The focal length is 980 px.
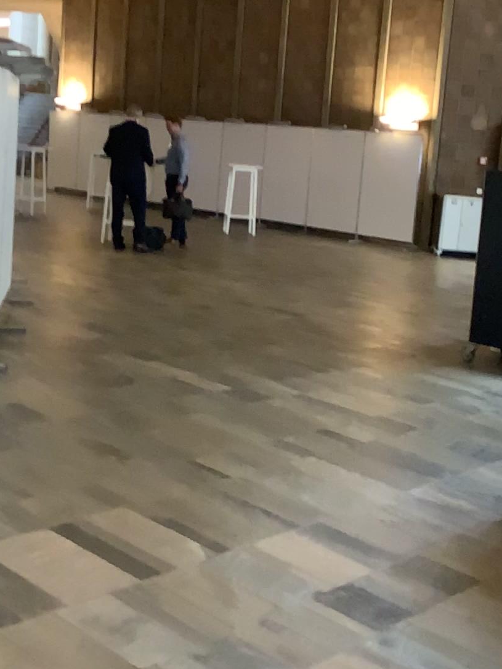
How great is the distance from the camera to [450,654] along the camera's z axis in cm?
312

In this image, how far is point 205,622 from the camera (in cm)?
325

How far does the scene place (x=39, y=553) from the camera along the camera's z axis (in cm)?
367

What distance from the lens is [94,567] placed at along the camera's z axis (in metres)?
3.59

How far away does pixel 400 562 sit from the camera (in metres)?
3.80

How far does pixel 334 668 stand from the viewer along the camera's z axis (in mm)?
3011

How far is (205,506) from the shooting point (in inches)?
167
